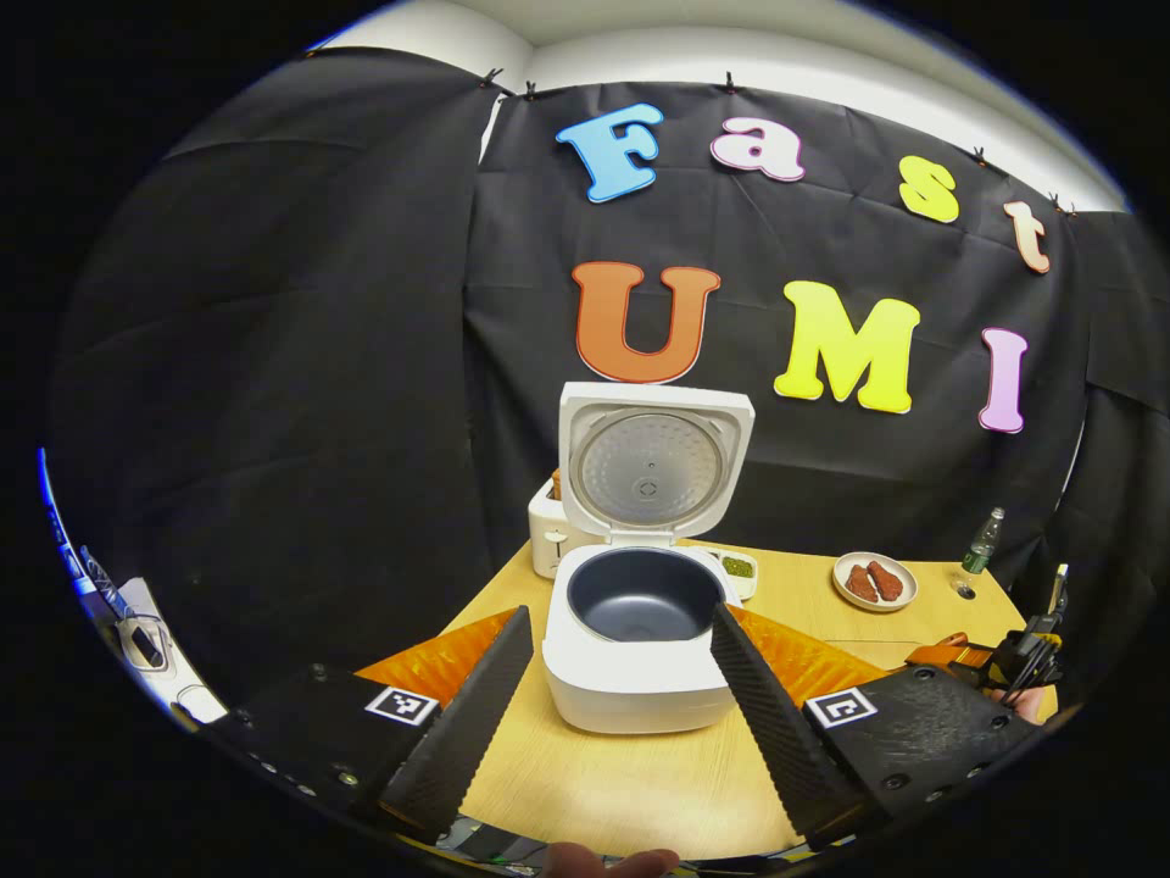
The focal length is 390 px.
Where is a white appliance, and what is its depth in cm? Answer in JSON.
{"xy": [653, 437], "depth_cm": 44.5}
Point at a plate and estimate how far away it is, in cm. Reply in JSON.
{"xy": [853, 559], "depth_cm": 69.6}
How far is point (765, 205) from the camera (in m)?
0.65
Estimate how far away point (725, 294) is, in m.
0.72
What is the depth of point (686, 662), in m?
0.30
